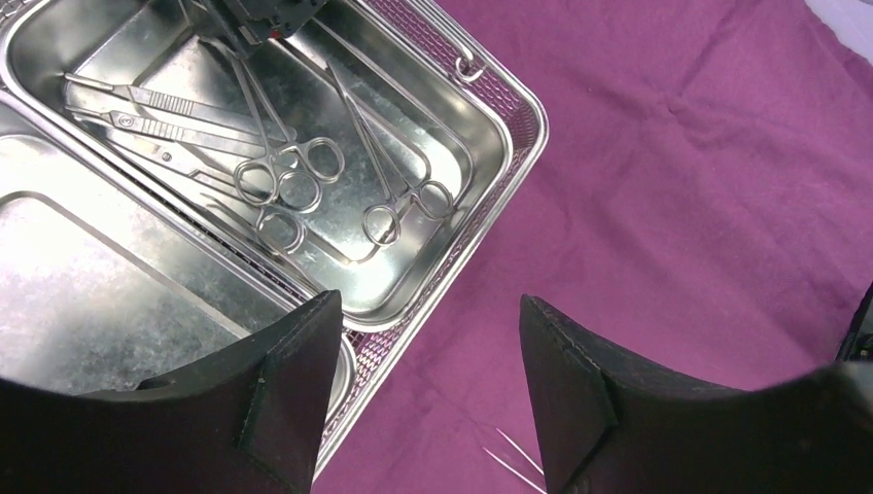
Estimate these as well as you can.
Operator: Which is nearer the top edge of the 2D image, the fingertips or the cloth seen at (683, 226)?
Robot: the cloth seen at (683, 226)
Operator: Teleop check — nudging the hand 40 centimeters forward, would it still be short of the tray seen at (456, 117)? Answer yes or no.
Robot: no
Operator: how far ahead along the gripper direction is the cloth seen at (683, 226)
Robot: about 17.9 centimeters
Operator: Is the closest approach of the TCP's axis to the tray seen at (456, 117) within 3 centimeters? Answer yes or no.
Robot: no
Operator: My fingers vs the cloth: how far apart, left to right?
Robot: right: 21.7 centimeters
